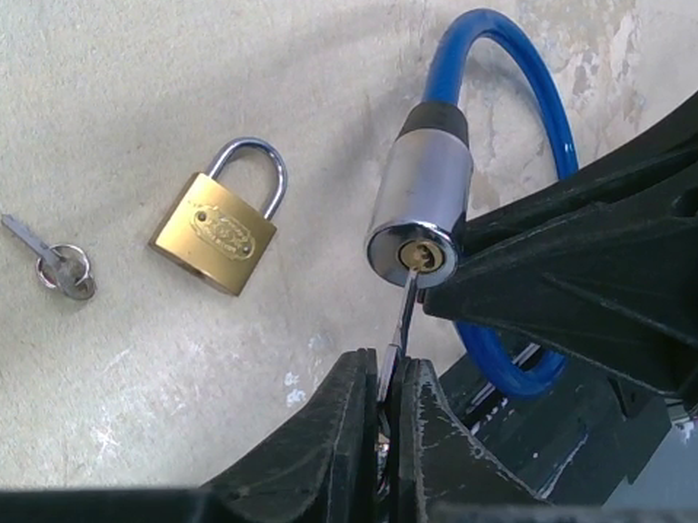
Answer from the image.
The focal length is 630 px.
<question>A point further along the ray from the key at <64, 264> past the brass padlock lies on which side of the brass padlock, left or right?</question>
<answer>Right</answer>
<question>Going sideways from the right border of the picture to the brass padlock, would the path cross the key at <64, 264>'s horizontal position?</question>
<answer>No</answer>
